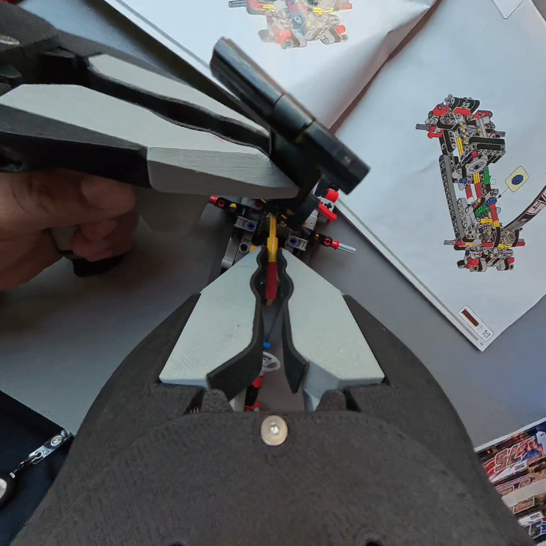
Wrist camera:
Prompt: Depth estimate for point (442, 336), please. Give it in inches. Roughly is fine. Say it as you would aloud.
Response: eight inches

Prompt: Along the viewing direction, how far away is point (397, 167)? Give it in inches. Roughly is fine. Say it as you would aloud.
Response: seven inches

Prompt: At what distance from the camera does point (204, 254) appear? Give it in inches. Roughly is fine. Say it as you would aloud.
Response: seven inches

